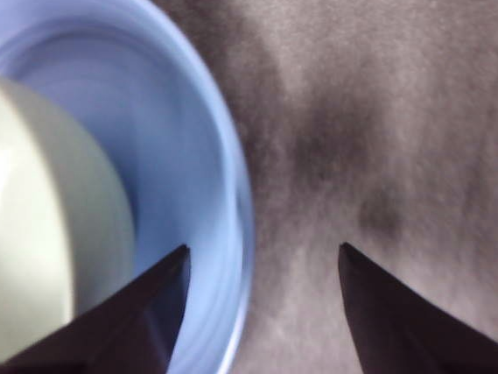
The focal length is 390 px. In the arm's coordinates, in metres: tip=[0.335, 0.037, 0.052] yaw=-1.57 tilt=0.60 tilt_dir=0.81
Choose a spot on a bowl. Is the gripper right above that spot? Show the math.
Bowl: at (28, 234)
Where the gripper would land: (294, 245)
Offset right in the picture ~ -0.083 m
Offset up in the picture ~ 0.003 m
Picture right, in the arm's axes = (cos(yaw), sin(yaw)) = (cos(-1.57), sin(-1.57)) = (0.001, -1.000)
Picture up, in the arm's axes = (-sin(yaw), cos(yaw)) = (1.000, 0.001)
Move = offset right * picture right + offset up * picture up = -0.083 * (0.001, -1.000) + 0.003 * (1.000, 0.001) = (0.003, 0.083) m
Target = tip + move = (0.335, 0.037) + (0.003, 0.083) = (0.338, 0.120) m
Distance to move = sqrt(0.003**2 + 0.083**2) = 0.083 m
Lined up (within 0.02 m)? 0.083 >= 0.02, so no
